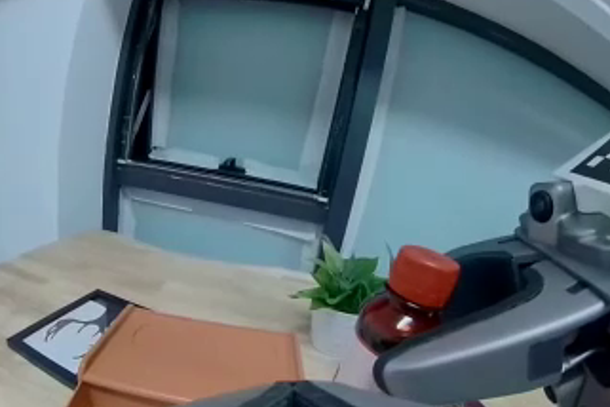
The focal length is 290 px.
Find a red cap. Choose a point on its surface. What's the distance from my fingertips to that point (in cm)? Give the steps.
Where the fingertips would meet: at (306, 376), depth: about 11.0 cm
Red cap: at (424, 276), depth: about 11.9 cm
Forward = object depth - fingertip depth = 11.9 - 11.0 = 0.9 cm
Right of the fingertips: about 5.3 cm
Down from the fingertips: about -3.9 cm
Total distance = sqrt(forward^2 + right^2 + down^2) = sqrt(0.9^2 + 5.3^2 + (-3.9)^2) = 6.6 cm
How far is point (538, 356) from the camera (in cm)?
8.5
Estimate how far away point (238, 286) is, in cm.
66.9
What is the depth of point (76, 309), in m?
0.43
